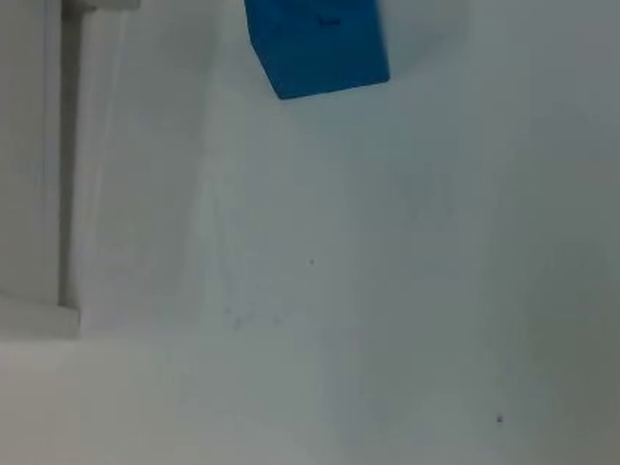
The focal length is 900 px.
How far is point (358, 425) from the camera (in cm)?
35.7
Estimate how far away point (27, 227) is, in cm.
34.3
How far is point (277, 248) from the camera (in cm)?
37.6
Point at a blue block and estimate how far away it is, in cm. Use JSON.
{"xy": [314, 25], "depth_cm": 34.3}
